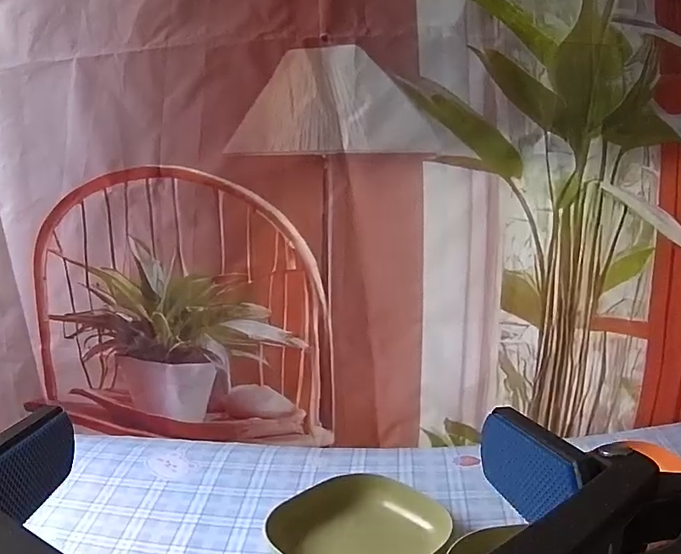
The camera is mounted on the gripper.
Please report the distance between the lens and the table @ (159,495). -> about 61.9 cm
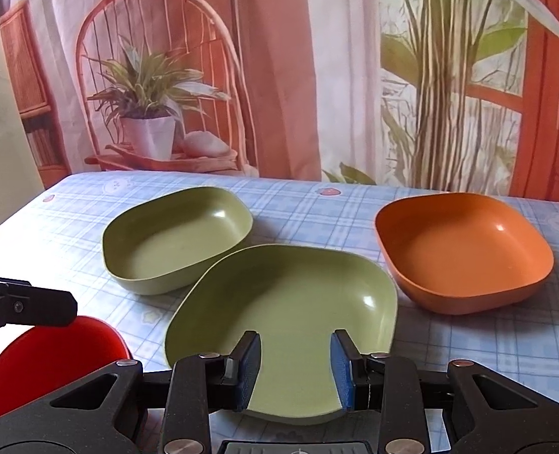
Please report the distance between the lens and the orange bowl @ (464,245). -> about 32.4 cm
